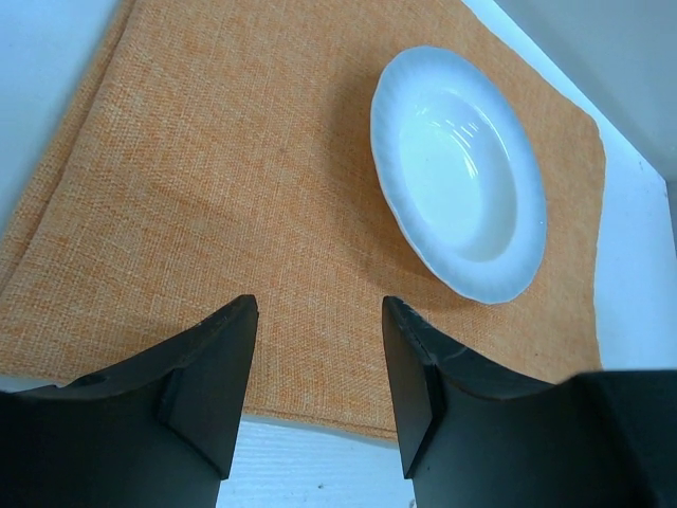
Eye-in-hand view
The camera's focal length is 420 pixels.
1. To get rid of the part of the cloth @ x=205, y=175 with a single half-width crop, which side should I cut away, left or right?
Left
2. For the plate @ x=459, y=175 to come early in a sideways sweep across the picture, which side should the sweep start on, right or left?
Right
